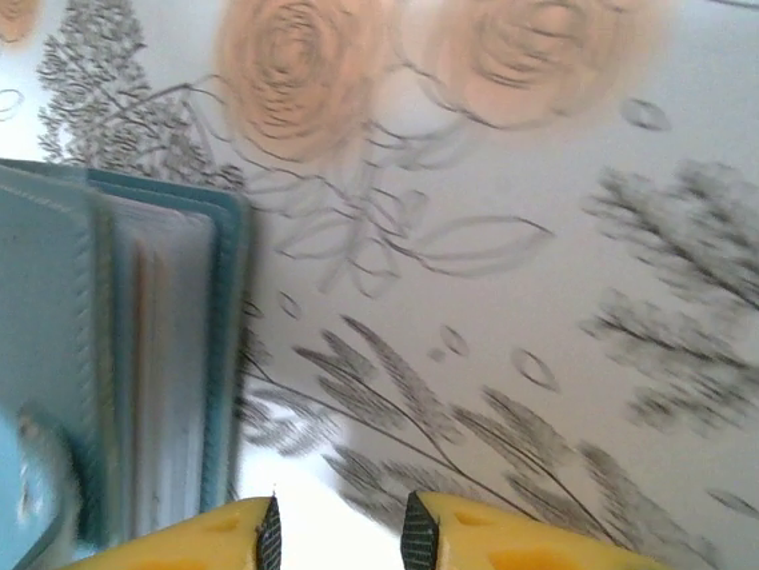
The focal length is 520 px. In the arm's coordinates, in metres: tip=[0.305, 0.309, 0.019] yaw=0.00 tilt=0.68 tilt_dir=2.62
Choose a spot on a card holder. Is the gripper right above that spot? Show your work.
Card holder: pixel (91, 254)
Going straight down, the gripper lands at: (369, 503)
Gap right in the image ≈ -0.027 m
Gap up in the image ≈ 0.047 m
Image right, in the arm's axes = (cos(yaw), sin(yaw)) = (cos(0.00), sin(0.00)) = (1.000, 0.000)
Image up, in the arm's axes = (-sin(yaw), cos(yaw)) = (0.000, 1.000)
Move = gap right × image right + gap up × image up = -0.027 × (1.000, 0.000) + 0.047 × (0.000, 1.000) = (-0.027, 0.047) m
Goal = tip + move = (0.305, 0.309) + (-0.027, 0.047) = (0.278, 0.356) m
Length of the move = √((-0.027)² + 0.047²) = 0.054 m
Lined up (within 0.02 m)? 0.054 ≥ 0.02, so no
